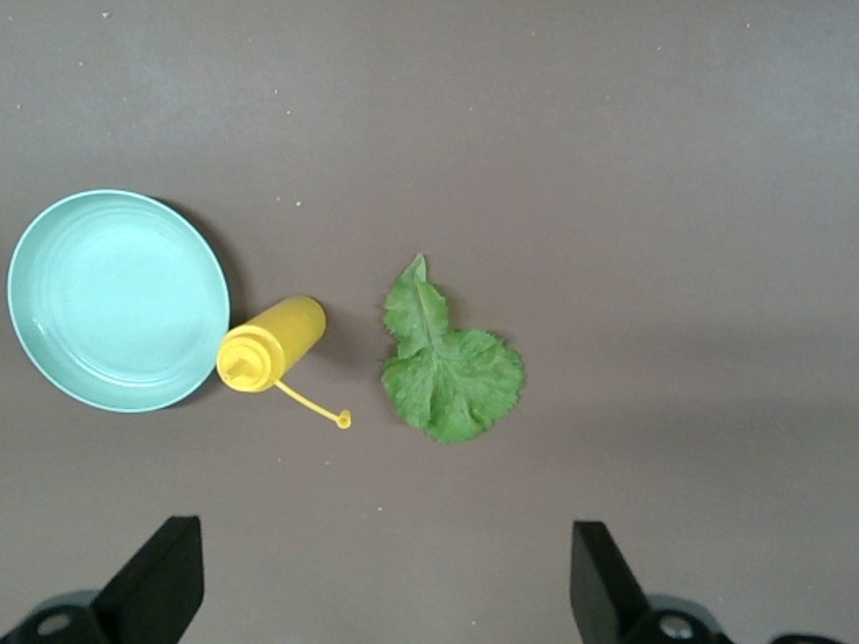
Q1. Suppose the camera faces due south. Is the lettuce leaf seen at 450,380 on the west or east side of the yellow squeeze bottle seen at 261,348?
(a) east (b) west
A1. b

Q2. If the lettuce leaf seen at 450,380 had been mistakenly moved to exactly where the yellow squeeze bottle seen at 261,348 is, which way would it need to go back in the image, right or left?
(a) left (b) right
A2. b

